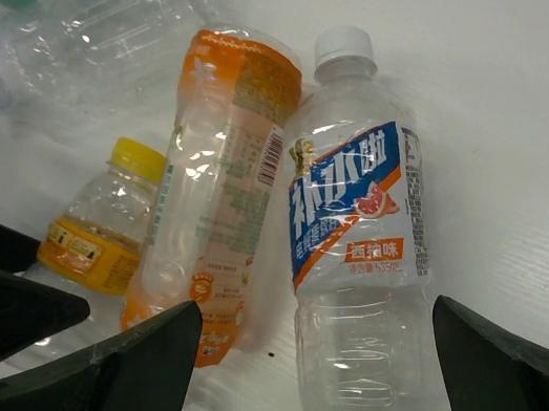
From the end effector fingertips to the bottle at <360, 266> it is 36 mm.
